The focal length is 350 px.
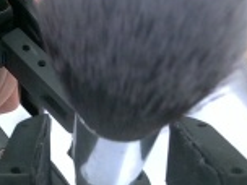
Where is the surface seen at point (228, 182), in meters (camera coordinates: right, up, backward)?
(0.021, -0.018, -0.073)

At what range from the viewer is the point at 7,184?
6.7 centimetres

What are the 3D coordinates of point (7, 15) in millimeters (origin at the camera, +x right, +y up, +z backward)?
(-50, 33, -151)

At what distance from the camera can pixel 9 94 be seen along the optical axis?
19.2 centimetres

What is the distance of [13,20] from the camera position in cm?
16.3

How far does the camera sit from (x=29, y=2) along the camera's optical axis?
0.160 meters

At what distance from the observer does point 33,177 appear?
0.069 metres

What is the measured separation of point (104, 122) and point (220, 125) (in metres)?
0.213

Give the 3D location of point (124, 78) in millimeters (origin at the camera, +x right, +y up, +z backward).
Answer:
(0, 2, -51)

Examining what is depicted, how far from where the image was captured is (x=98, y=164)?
8.6 centimetres

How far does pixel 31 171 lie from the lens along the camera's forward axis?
69 millimetres

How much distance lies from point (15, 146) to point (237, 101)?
8.92 inches

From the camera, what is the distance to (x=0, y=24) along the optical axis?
150 millimetres

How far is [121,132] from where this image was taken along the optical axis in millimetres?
68
